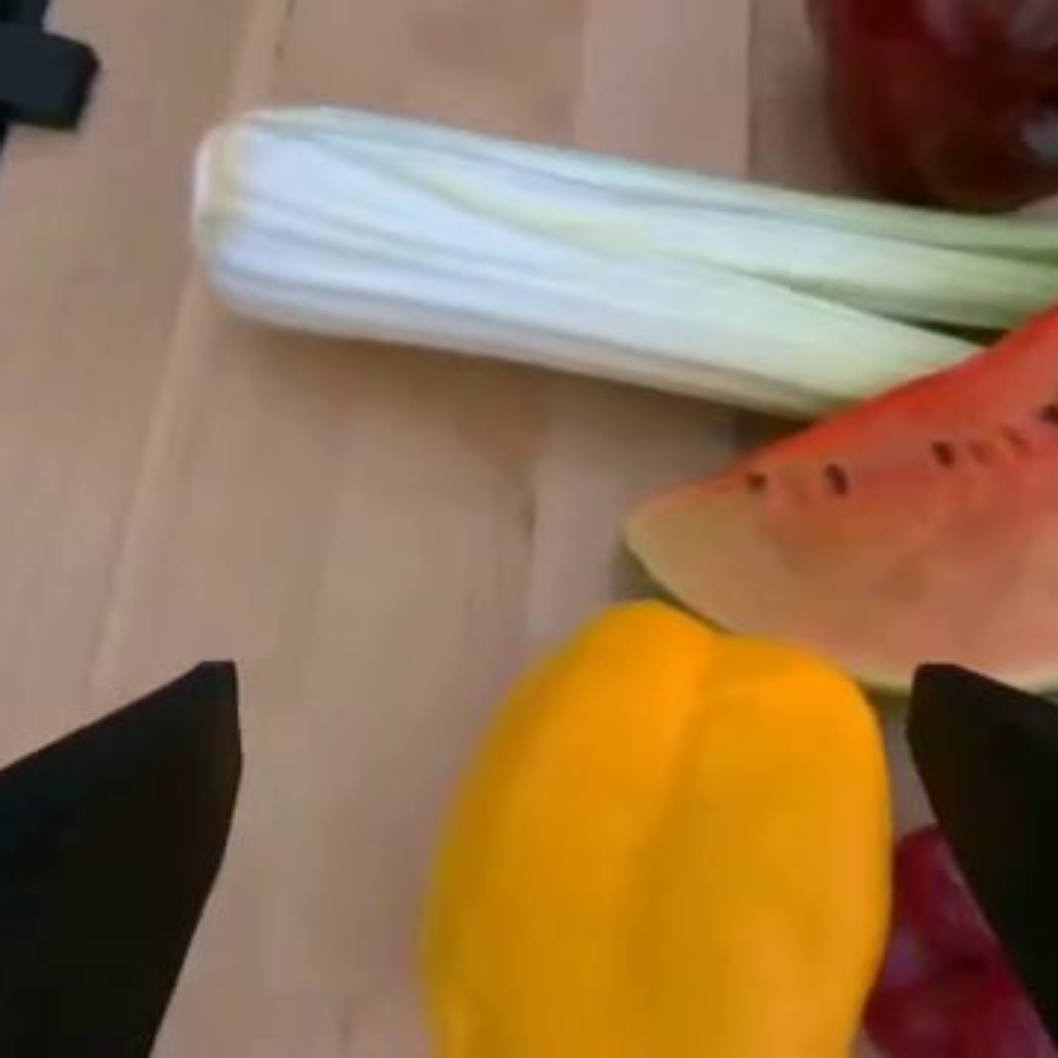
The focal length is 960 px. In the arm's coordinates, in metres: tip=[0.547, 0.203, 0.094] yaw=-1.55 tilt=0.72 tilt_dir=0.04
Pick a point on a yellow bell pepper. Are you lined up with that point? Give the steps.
Yellow bell pepper: pixel (656, 915)
Going straight down, the gripper lands at: (581, 736)
Offset right in the picture ≈ 0.010 m
Offset up in the picture ≈ -0.023 m
Picture right, in the arm's axes = (cos(yaw), sin(yaw)) = (cos(-1.55), sin(-1.55)) = (0.021, -1.000)
Picture up, in the arm's axes = (-sin(yaw), cos(yaw)) = (1.000, 0.021)
Move = offset right × picture right + offset up × picture up = 0.010 × (0.021, -1.000) + (-0.023) × (1.000, 0.021) = (-0.023, -0.010) m
Target = tip + move = (0.547, 0.203) + (-0.023, -0.010) = (0.524, 0.193) m
Distance to move = √((-0.023)² + (-0.010)²) = 0.025 m
Lined up (within 0.02 m)? 0.025 ≥ 0.02, so no
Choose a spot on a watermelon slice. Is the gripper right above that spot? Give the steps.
Watermelon slice: pixel (1041, 515)
Going straight down, the gripper lands at: (581, 736)
Offset right in the picture ≈ 0.086 m
Offset up in the picture ≈ 0.043 m
Picture right, in the arm's axes = (cos(yaw), sin(yaw)) = (cos(-1.55), sin(-1.55)) = (0.021, -1.000)
Picture up, in the arm's axes = (-sin(yaw), cos(yaw)) = (1.000, 0.021)
Move = offset right × picture right + offset up × picture up = 0.086 × (0.021, -1.000) + 0.043 × (1.000, 0.021) = (0.045, -0.085) m
Target = tip + move = (0.547, 0.203) + (0.045, -0.085) = (0.592, 0.118) m
Distance to move = √(0.045² + (-0.085)²) = 0.096 m
Lined up (within 0.02 m)? 0.096 ≥ 0.02, so no
